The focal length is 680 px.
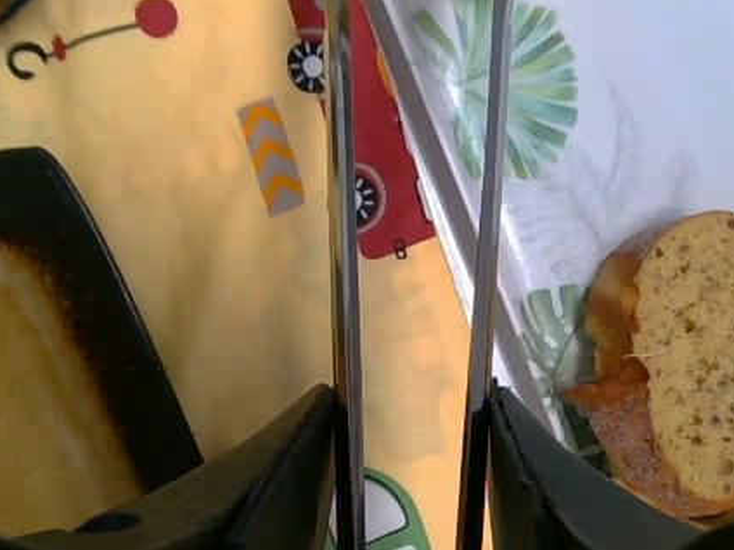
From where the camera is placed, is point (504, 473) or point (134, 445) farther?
point (134, 445)

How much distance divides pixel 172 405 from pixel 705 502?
175 mm

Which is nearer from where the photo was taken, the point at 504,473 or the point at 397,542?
the point at 504,473

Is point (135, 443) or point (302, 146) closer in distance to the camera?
point (135, 443)

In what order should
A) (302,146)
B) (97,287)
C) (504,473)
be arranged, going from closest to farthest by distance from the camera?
(504,473), (97,287), (302,146)

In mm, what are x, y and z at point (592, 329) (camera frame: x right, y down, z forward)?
(85, 20, 246)

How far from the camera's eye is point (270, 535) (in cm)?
8.9

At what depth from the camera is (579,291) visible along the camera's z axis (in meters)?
0.256

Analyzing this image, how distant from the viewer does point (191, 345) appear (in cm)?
24.5

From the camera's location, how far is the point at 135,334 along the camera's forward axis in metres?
0.221

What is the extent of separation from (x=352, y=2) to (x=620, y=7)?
0.335ft

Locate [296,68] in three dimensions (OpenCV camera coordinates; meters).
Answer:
(-0.024, -0.073, 0.249)

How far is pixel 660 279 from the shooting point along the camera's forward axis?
0.748 ft

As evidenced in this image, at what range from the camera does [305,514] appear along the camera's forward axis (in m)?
0.110

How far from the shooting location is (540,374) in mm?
254

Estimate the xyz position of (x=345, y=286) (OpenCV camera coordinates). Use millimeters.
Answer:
(-7, 4, 251)

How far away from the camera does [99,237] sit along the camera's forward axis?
0.723ft

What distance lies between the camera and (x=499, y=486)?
0.109 metres

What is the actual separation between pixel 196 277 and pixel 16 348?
0.061m

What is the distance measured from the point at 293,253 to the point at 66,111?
8.8cm

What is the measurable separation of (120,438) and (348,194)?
11.3cm

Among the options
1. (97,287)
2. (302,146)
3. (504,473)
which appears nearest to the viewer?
(504,473)
